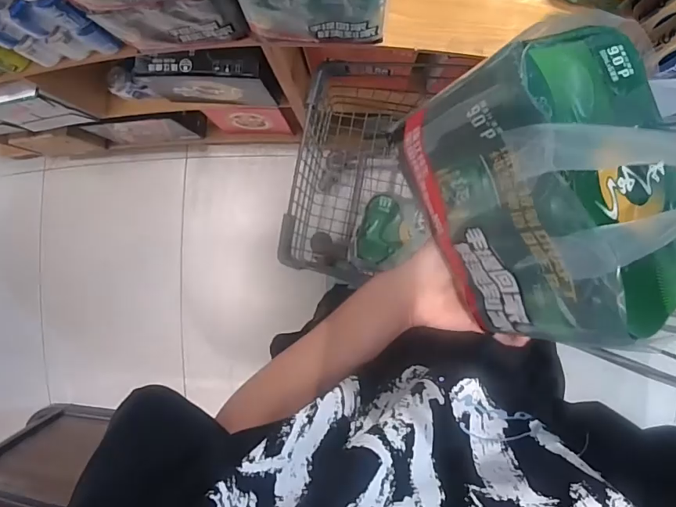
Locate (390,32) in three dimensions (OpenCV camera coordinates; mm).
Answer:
(67, -338, 674)

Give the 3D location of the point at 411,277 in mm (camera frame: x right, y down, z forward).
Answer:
(61, 20, 397)

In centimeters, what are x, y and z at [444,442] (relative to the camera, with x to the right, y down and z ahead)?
(7.0, 12.8, 30.3)

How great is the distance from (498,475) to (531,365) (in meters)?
0.267

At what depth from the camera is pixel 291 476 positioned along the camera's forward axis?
0.267m

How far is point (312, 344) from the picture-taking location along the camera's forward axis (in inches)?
15.78

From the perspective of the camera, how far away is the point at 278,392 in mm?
393

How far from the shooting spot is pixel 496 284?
33.3cm

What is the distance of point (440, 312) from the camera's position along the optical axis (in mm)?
402

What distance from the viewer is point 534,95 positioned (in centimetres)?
22.4

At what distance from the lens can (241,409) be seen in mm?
395

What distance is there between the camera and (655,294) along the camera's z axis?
0.792ft

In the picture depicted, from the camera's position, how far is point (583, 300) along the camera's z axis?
253 mm
